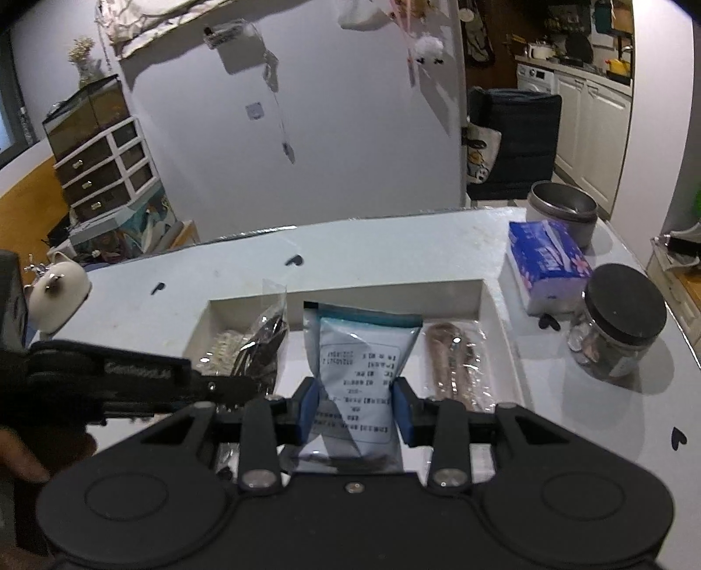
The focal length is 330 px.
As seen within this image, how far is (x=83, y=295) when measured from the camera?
0.53 meters

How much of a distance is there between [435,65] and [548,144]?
54.9cm

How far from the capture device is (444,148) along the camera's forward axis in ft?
3.32

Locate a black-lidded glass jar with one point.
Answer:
(618, 325)

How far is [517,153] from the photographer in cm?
102.6

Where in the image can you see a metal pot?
[565, 211]

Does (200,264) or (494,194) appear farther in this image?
(494,194)

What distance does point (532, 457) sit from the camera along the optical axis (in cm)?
5.7

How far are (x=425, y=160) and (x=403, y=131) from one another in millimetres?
133

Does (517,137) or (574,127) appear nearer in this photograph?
(517,137)

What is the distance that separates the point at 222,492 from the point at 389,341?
0.353 feet

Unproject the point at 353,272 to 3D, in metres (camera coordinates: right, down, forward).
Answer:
(-0.006, -0.045, 0.442)

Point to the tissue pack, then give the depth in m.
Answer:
[548,259], 0.315 m

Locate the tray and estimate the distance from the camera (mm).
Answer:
(487, 300), 316 mm

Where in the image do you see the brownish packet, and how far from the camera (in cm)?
(456,368), 30.5 cm

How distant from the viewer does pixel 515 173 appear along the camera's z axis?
108.6cm

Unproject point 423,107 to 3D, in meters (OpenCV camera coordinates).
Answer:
(0.216, -0.642, 0.907)

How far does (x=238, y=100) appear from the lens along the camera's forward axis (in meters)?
0.89

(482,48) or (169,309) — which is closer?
(169,309)

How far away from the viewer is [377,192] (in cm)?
113.9

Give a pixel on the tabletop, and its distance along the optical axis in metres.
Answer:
(394,246), 0.468 metres

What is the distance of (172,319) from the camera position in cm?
43.6

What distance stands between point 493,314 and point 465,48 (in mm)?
3105
